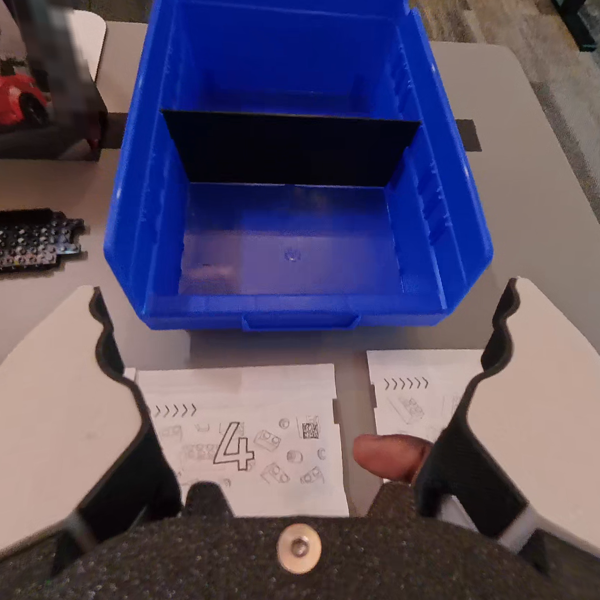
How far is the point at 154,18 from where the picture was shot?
0.270m

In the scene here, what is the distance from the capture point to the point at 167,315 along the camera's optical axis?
233 mm

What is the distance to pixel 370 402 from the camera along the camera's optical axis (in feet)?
0.891

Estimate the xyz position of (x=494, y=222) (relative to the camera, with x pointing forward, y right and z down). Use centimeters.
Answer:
(35.1, 18.6, -7.5)

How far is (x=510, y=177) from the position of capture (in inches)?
14.82

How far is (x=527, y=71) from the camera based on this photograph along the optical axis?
5.194 ft

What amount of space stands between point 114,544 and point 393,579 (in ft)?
0.122

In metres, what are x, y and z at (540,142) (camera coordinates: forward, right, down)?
(0.402, 0.266, -0.174)

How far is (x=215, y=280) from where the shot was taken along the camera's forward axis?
29.9 cm

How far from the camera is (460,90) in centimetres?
42.7

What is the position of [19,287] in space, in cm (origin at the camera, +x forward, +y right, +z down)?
(28.3, -21.3, -1.0)

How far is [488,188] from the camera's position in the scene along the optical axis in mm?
368

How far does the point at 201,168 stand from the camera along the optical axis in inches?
12.62

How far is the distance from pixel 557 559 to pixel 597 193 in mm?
1707

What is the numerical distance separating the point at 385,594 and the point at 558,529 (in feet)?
0.097
